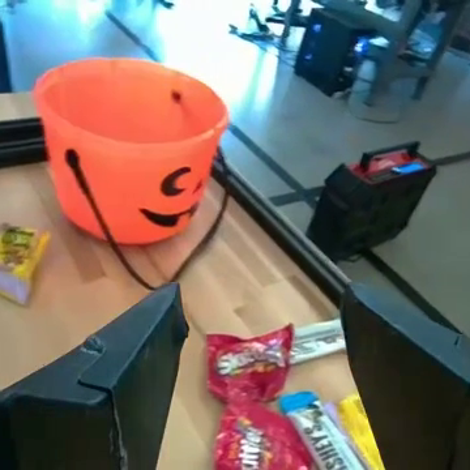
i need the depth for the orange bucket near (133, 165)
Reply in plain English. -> The distance from the camera to the orange bucket near (133, 165) is 33.8 cm.
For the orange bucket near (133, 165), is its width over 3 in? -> Yes
